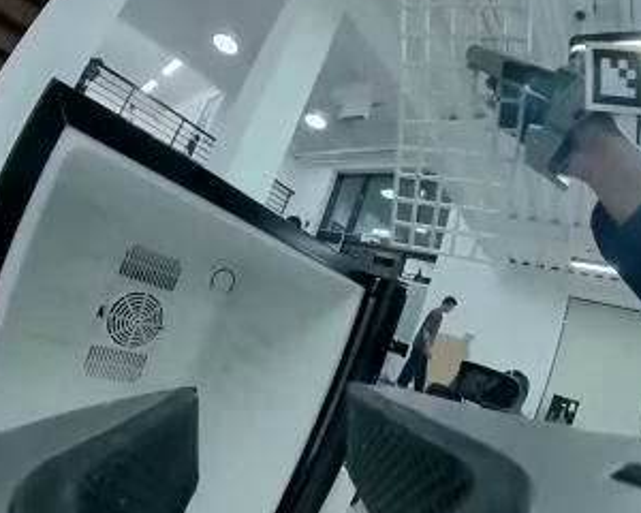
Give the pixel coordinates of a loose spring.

This image doesn't seem to have a loose spring in it.

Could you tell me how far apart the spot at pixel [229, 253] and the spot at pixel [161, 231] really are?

12.4 centimetres

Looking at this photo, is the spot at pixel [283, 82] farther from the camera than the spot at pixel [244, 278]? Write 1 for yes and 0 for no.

1

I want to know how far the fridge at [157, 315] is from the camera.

43.1 centimetres

